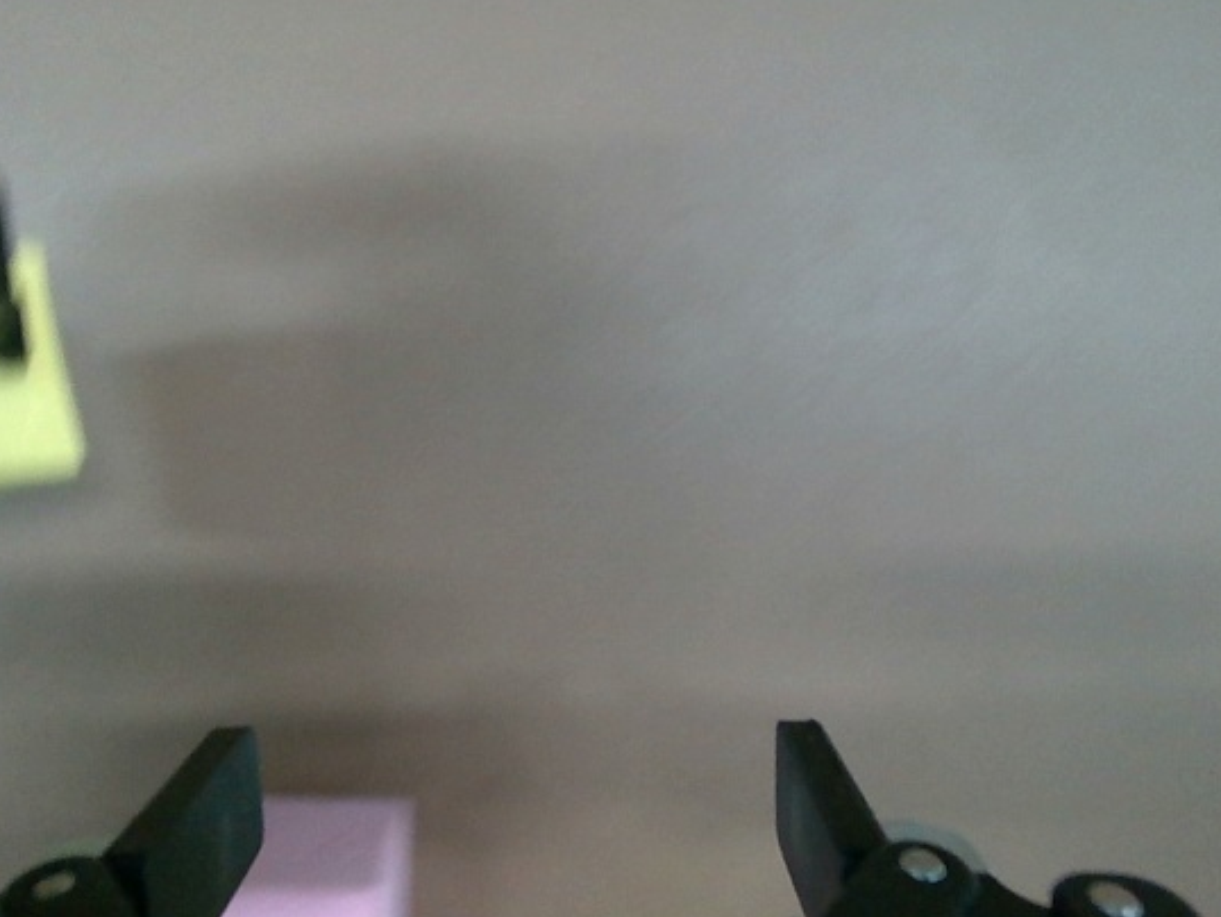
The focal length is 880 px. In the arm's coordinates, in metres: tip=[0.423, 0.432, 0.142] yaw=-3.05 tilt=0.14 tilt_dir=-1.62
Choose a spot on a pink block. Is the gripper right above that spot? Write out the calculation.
Pink block: at (330, 881)
Spot straight below the gripper: (537, 593)
Offset right in the image ≈ -0.060 m
Offset up in the image ≈ -0.073 m
Image right, in the arm's axes = (cos(yaw), sin(yaw)) = (cos(-3.05), sin(-3.05)) = (-0.996, -0.091)
Image up, in the arm's axes = (-sin(yaw), cos(yaw)) = (0.091, -0.996)
Move = offset right * image right + offset up * image up = -0.060 * (-0.996, -0.091) + (-0.073) * (0.091, -0.996) = (0.053, 0.078) m
Goal = tip + move = (0.423, 0.432) + (0.053, 0.078) = (0.476, 0.510) m
Length of the move = sqrt(0.053^2 + 0.078^2) = 0.094 m
Lined up (within 0.02 m)? 0.094 >= 0.02, so no
